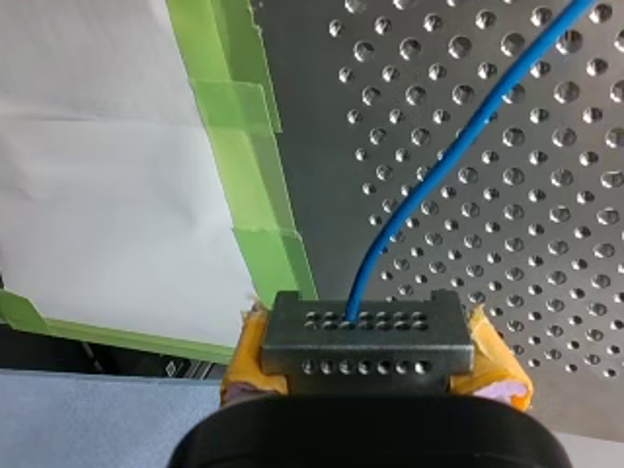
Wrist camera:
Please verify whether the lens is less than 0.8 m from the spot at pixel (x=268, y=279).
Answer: Yes
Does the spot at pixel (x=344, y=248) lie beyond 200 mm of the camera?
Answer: Yes
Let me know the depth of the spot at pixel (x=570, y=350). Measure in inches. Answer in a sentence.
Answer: From where the picture was taken, the spot at pixel (x=570, y=350) is about 12.5 in away.
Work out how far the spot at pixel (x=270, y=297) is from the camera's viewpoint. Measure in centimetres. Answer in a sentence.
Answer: The range from the camera to the spot at pixel (x=270, y=297) is 38.3 cm.
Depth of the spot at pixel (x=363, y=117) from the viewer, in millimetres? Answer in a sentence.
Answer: The spot at pixel (x=363, y=117) sits 268 mm from the camera.
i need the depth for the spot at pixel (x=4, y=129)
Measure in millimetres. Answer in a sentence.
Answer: Measured from the camera, the spot at pixel (x=4, y=129) is 388 mm away.
